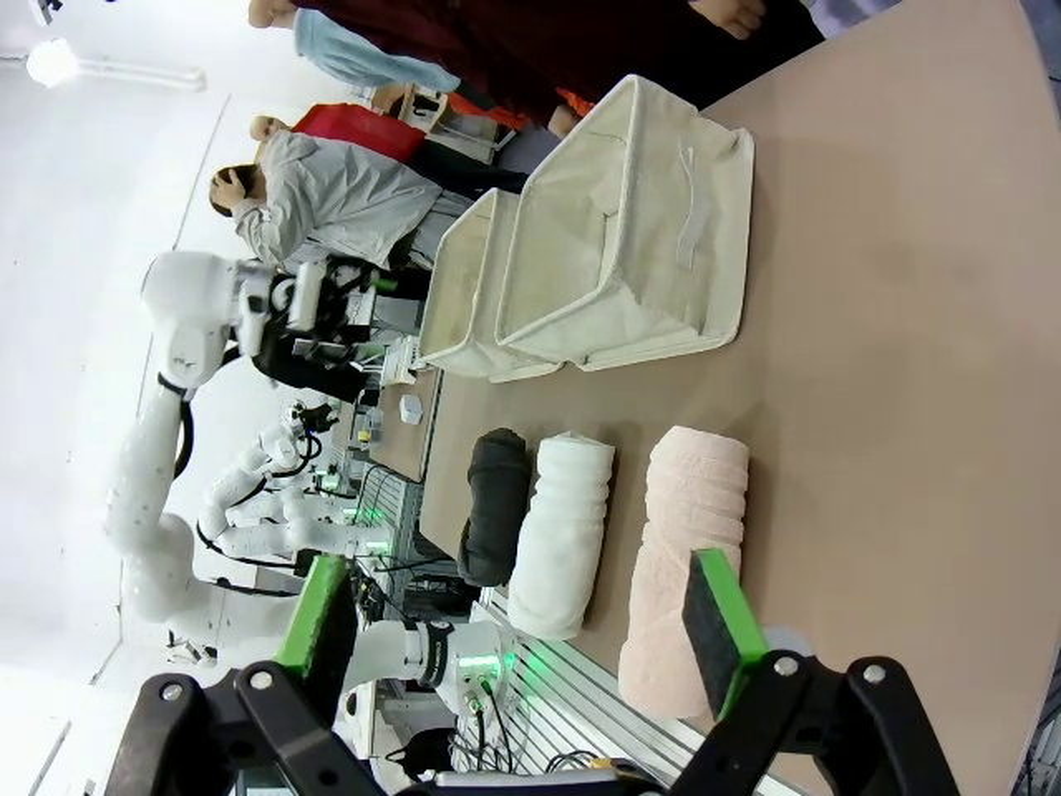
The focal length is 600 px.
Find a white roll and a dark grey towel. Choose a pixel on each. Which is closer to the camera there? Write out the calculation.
White roll: pixel (557, 556), depth ≈ 58.5 cm
Dark grey towel: pixel (499, 473), depth ≈ 77.9 cm
Depths: 58.5 < 77.9
Closer to the camera: white roll
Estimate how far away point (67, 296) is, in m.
3.934
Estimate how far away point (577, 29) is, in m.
0.699
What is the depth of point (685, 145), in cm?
48.7
